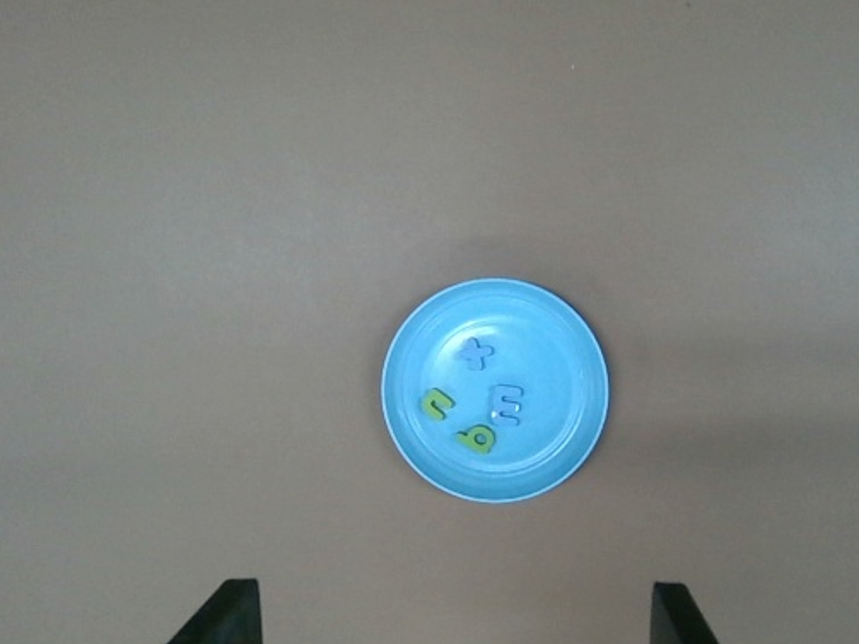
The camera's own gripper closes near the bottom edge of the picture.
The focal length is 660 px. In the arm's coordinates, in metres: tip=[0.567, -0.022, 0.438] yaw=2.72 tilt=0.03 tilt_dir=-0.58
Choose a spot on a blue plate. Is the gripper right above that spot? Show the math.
Blue plate: pixel (494, 378)
Going straight down, the gripper lands at: (502, 397)
Gap right in the image ≈ -0.007 m
Gap up in the image ≈ 0.018 m
Image right, in the arm's axes = (cos(yaw), sin(yaw)) = (cos(2.72), sin(2.72)) = (-0.912, 0.409)
Image up, in the arm's axes = (-sin(yaw), cos(yaw)) = (-0.409, -0.912)
Move = gap right * image right + gap up * image up = -0.007 * (-0.912, 0.409) + 0.018 * (-0.409, -0.912) = (-0.001, -0.019) m
New position = tip + move = (0.567, -0.022) + (-0.001, -0.019) = (0.566, -0.041) m
Length of the move = sqrt((-0.001)^2 + (-0.019)^2) = 0.019 m
Lined up (within 0.02 m)? 0.019 < 0.02, so yes
